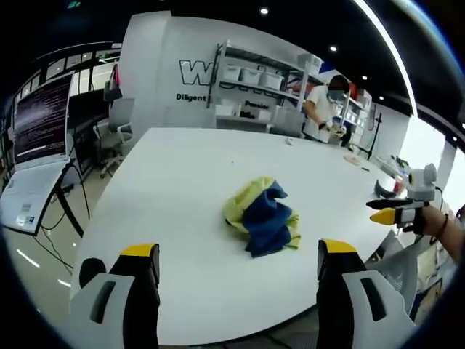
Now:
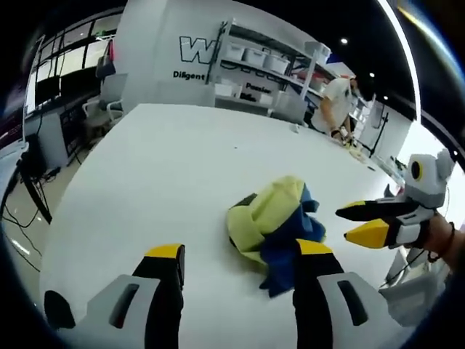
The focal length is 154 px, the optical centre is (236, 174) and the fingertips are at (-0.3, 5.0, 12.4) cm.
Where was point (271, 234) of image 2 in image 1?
[246, 210]
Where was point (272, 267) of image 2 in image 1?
[252, 234]
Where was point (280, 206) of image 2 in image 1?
[253, 194]
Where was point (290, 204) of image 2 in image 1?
[258, 191]
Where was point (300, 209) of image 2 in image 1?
[264, 193]
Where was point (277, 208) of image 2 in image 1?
[251, 195]
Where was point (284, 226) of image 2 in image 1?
[255, 205]
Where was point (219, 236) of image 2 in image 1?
[217, 218]
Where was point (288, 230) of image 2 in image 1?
[260, 208]
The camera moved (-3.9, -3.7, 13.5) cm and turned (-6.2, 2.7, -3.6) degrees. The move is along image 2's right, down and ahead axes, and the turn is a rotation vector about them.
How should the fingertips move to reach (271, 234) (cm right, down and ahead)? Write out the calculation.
Same point in image 1: (246, 210)
Lens distortion: too large to triangulate
Depth by eye ≈ 17.7 cm
Right of the camera ≈ 4.4 cm
Down from the camera ≈ 7.4 cm
Offset = (right, down, depth) − fingertips = (4.4, 7.4, 17.7) − (-0.3, 5.0, 12.4) = (4.7, 2.4, 5.3) cm
Would the fingertips close on that exact spot? no
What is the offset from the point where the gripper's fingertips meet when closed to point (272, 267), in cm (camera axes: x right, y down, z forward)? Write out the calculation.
Same point in image 1: (252, 234)
Lens distortion: too large to triangulate
Depth by eye ≈ 16.7 cm
Right of the camera ≈ 4.6 cm
Down from the camera ≈ 11.8 cm
Offset = (right, down, depth) − fingertips = (4.6, 11.8, 16.7) − (-0.3, 5.0, 12.4) = (4.9, 6.8, 4.3) cm
Would the fingertips close on that exact spot? no
